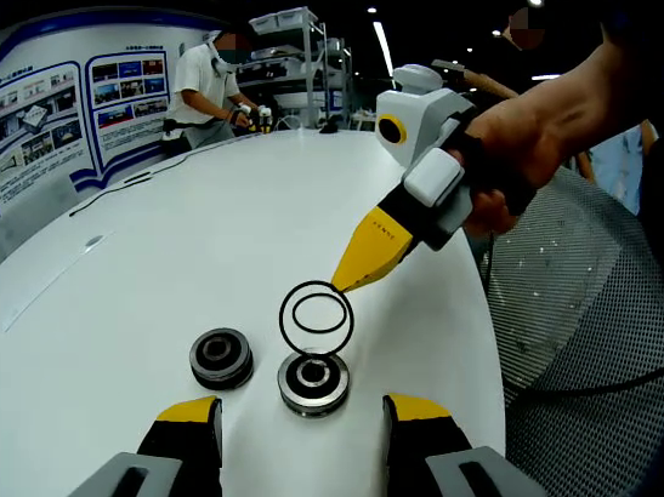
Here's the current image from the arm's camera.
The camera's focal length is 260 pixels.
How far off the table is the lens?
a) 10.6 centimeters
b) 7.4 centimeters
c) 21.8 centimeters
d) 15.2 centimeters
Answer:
d
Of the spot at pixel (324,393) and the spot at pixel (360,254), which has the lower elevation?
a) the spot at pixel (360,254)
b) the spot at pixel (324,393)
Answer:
b
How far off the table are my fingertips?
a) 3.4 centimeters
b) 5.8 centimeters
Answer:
a
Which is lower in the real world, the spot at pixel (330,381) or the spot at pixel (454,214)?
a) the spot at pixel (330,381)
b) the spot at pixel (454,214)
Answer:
a
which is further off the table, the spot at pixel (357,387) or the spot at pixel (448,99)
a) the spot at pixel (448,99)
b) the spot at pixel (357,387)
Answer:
a
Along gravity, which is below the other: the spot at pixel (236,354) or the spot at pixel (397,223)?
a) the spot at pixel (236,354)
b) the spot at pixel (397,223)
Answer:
a
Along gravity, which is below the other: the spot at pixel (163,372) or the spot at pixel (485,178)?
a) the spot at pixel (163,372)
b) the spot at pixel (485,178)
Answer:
a
